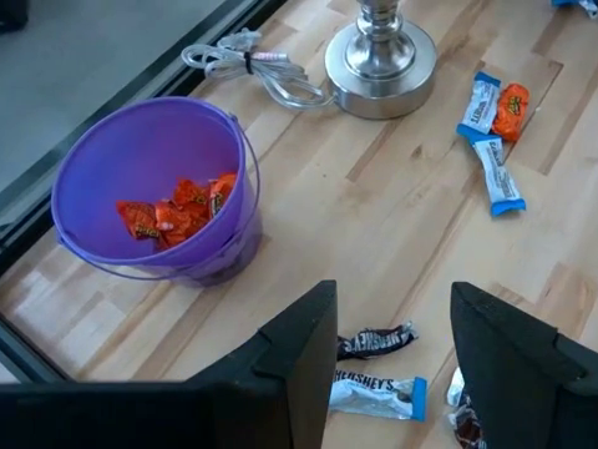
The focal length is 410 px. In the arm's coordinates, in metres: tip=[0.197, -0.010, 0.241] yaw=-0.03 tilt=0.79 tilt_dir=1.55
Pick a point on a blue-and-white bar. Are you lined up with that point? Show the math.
Blue-and-white bar: pixel (378, 397)
Where the gripper would land if lowered vertically: (375, 378)
Error right in the picture: about 0.001 m
Error up in the picture: about -0.015 m
Picture right, in the arm's axes = (cos(yaw), sin(yaw)) = (cos(-0.03), sin(-0.03)) = (1.000, -0.030)
Picture up, in the arm's axes = (-sin(yaw), cos(yaw)) = (0.030, 1.000)
Move = error right * picture right + error up * picture up = 0.001 * (1.000, -0.030) + (-0.015) * (0.030, 1.000) = (0.001, -0.015) m
Goal = tip + move = (0.197, -0.010) + (0.001, -0.015) = (0.198, -0.025) m
Distance to move = sqrt(0.001^2 + (-0.015)^2) = 0.015 m
Lined up (within 0.02 m)? 0.015 < 0.02, so yes
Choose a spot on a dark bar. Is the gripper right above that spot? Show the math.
Dark bar: pixel (375, 339)
Where the gripper would land if lowered vertically: (375, 378)
Error right in the picture: about 0.000 m
Error up in the picture: about 0.030 m
Picture right, in the arm's axes = (cos(yaw), sin(yaw)) = (cos(-0.03), sin(-0.03)) = (1.000, -0.030)
Picture up, in the arm's axes = (-sin(yaw), cos(yaw)) = (0.030, 1.000)
Move = error right * picture right + error up * picture up = 0.000 * (1.000, -0.030) + 0.030 * (0.030, 1.000) = (0.001, 0.030) m
Goal = tip + move = (0.197, -0.010) + (0.001, 0.030) = (0.198, 0.020) m
Distance to move = sqrt(0.001^2 + 0.030^2) = 0.030 m
Lined up (within 0.02 m)? 0.030 >= 0.02, so no
